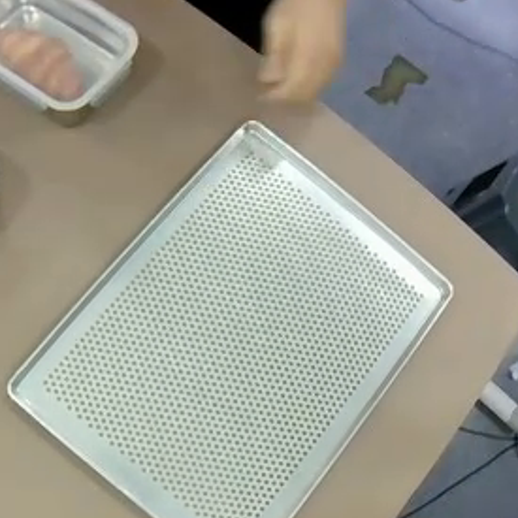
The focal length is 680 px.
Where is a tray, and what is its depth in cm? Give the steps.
Position in the image: (215, 372)
Opposite edges: (119, 488), (357, 203)
Apparent size = sqrt((357 - 119)^2 + (488 - 203)^2) = 371 px
Actual size: about 40.6 cm
Depth = focal length * actual size / apparent size = 680 * 40.6 / 371 = 74.4 cm
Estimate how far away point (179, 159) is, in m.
0.734
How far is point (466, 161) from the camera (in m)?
1.805
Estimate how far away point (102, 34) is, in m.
0.708
